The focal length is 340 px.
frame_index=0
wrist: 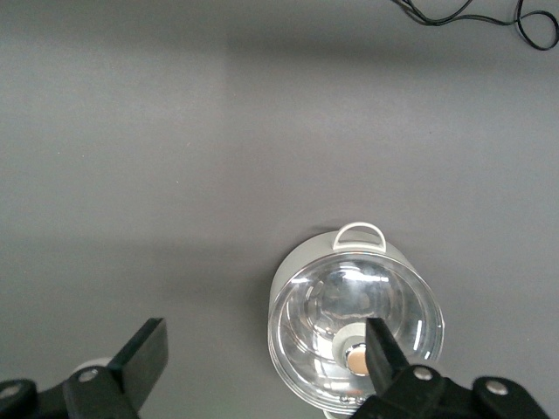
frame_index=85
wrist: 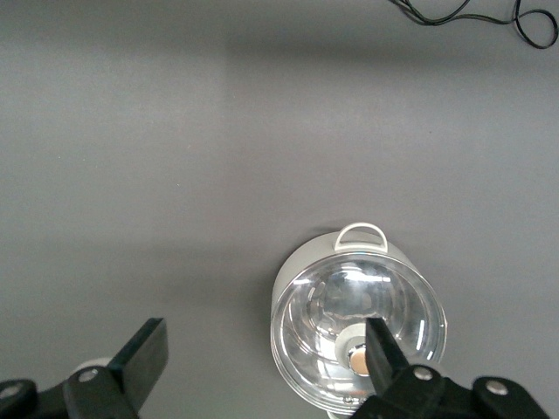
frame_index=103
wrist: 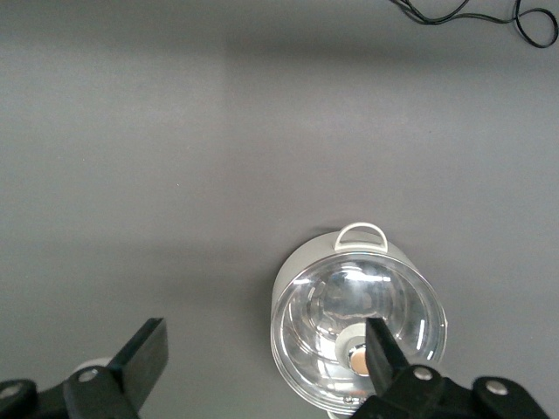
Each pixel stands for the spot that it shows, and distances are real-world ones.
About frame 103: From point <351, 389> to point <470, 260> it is 11.6 inches.
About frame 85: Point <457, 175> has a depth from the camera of 21.8 inches.
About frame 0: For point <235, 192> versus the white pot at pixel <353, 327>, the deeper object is point <235, 192>.
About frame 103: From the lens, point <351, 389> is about 19.1 inches away.
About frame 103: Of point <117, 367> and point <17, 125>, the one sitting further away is point <17, 125>.
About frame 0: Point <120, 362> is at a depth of 4.6 inches.
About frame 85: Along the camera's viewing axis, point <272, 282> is 23.2 inches out.
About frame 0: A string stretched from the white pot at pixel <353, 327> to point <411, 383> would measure 13.4 inches.
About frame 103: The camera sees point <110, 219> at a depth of 22.7 inches.
